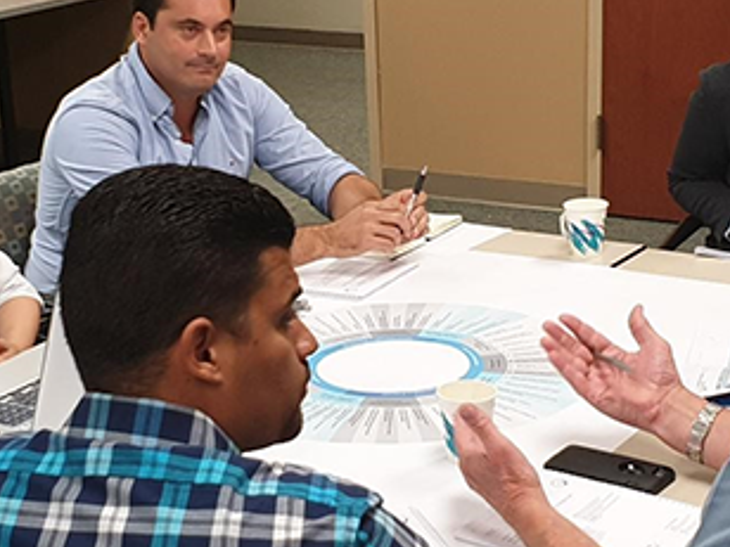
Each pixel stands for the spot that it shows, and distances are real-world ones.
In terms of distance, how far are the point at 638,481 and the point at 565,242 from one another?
1027mm

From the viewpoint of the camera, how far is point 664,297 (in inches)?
98.9

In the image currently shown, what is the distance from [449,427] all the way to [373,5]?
12.6 feet

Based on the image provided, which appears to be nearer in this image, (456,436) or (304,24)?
(456,436)

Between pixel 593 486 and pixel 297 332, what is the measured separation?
0.66 m

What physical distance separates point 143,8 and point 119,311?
198 cm

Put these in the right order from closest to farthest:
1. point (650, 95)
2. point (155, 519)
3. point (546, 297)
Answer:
point (155, 519), point (546, 297), point (650, 95)

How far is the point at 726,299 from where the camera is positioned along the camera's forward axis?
250 centimetres

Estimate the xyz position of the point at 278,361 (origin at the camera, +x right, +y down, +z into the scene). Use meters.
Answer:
(-0.07, 0.07, 1.27)

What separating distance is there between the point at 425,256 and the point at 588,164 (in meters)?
2.60

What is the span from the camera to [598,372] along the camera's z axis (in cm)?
200

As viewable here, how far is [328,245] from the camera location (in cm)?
277

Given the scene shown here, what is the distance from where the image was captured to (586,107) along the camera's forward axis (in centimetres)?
525

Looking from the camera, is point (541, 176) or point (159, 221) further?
point (541, 176)

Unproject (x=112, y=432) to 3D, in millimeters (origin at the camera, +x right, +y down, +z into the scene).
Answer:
(-195, 123, 1175)

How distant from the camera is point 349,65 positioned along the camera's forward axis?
25.8 feet

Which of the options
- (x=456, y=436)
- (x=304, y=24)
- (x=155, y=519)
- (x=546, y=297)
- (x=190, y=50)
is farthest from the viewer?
(x=304, y=24)

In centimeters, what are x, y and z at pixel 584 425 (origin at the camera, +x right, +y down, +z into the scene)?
(29, 20, 202)

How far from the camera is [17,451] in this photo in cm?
120

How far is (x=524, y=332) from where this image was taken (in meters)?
2.35

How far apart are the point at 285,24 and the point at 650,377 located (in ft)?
21.8

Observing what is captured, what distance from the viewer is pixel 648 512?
1768mm

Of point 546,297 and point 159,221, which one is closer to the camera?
point 159,221
